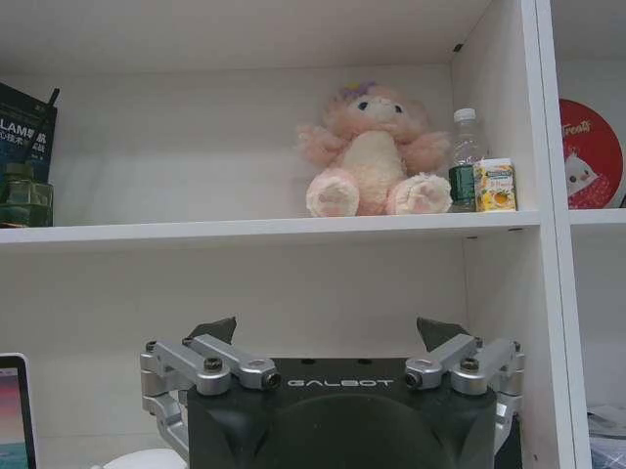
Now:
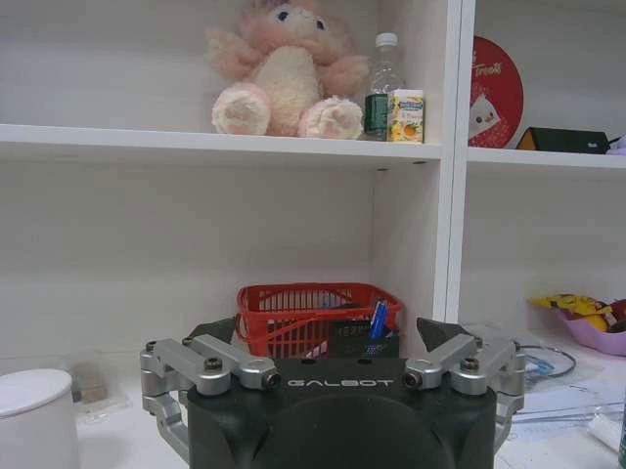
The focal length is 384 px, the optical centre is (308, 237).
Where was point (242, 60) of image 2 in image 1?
[328, 148]
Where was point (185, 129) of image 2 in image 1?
[276, 213]
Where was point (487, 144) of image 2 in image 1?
[587, 203]
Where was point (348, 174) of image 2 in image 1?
[436, 244]
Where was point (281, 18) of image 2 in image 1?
[361, 107]
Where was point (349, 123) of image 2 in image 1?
[439, 197]
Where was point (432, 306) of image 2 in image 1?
[552, 385]
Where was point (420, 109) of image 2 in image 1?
[509, 177]
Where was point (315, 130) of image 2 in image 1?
[404, 206]
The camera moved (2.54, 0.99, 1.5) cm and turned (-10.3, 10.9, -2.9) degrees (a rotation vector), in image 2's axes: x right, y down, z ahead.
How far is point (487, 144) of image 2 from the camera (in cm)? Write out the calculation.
Same point in image 1: (587, 203)
Lens distortion: small
Corrected for the turn = (587, 203) rotated by (10.3, -10.9, 2.9) degrees = (496, 151)
Parallax in x = 496 - 487 = 9 px, too small to triangulate
Estimated depth ≈ 68.1 cm
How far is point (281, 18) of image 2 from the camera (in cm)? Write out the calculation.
Same point in image 1: (361, 107)
Lens distortion: small
Corrected for the turn = (361, 107) rotated by (10.3, -10.9, 2.9) degrees = (298, 27)
Parallax in x = 298 - 281 = 17 px
Pixels from centre = 298 - 308 = -10 px
Depth = (focal length × move right - pixels from centre × move ahead) / parallax = (384 × 2.54 - (-10) × 1.5) / 17 = (975.36 - (-15)) / 17 = 990.36 / 17 = 58.3 cm
